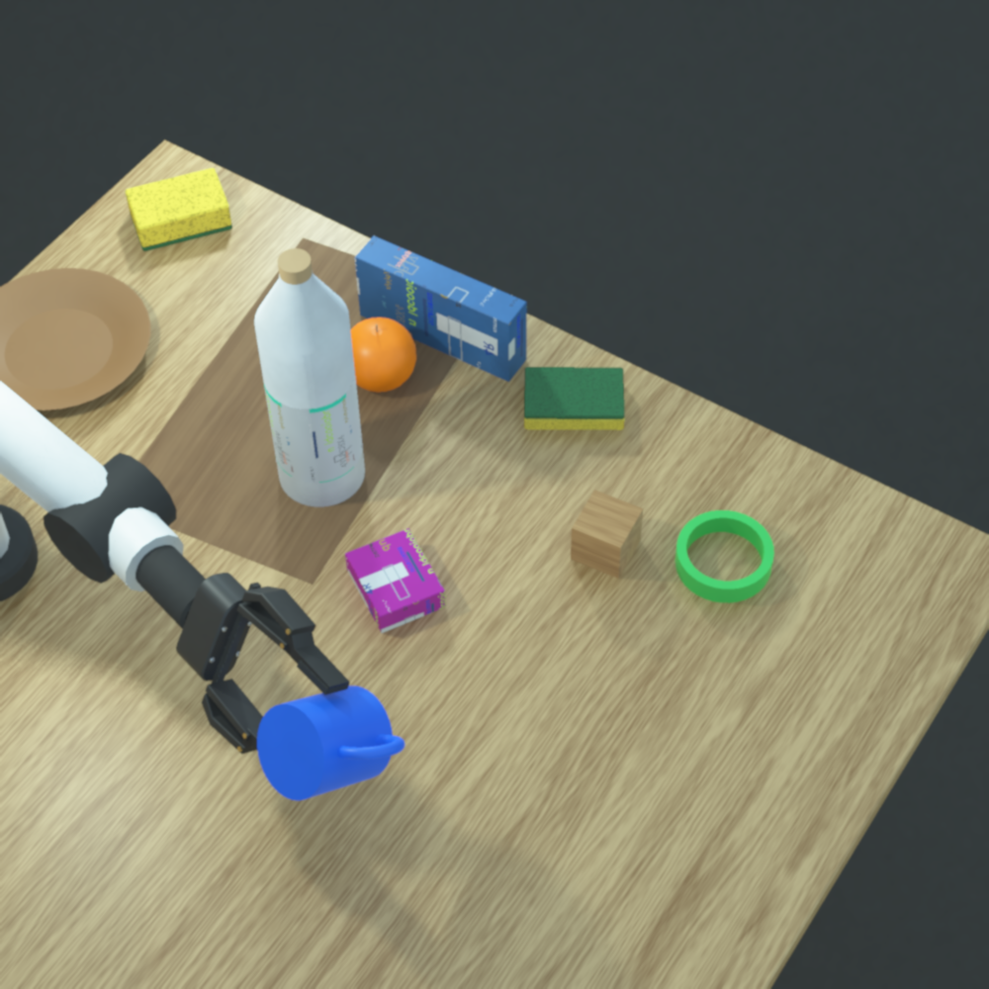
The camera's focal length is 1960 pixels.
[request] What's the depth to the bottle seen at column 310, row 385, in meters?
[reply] 1.83
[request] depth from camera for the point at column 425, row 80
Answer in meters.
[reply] 3.43
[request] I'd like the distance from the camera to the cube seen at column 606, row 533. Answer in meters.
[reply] 1.90
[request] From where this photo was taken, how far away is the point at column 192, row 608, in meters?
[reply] 1.69
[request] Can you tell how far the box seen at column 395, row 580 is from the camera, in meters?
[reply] 1.89
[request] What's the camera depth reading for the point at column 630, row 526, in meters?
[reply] 1.90
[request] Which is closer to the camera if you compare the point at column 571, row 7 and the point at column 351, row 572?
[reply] point at column 351, row 572
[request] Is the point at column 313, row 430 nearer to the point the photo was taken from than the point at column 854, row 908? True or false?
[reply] True.
